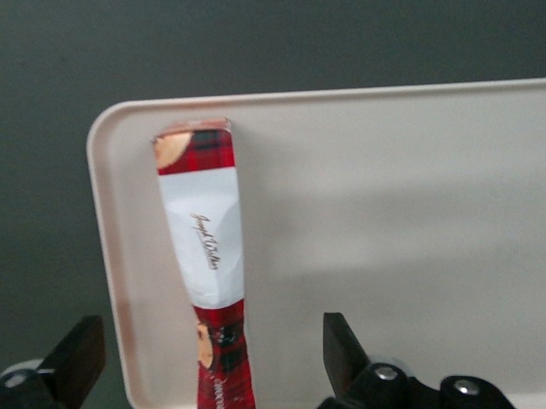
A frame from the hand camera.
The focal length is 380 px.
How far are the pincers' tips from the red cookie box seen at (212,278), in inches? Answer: 1.5
